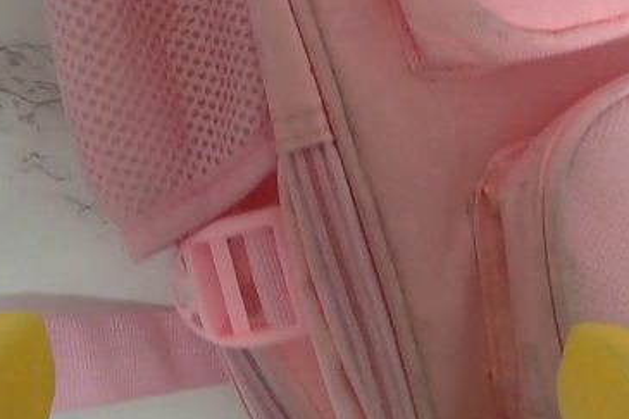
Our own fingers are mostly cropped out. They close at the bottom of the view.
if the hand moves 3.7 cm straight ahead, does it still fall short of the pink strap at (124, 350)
yes
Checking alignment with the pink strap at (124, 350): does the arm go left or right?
left
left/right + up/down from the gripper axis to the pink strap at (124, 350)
left: 5.5 cm / down: 7.2 cm
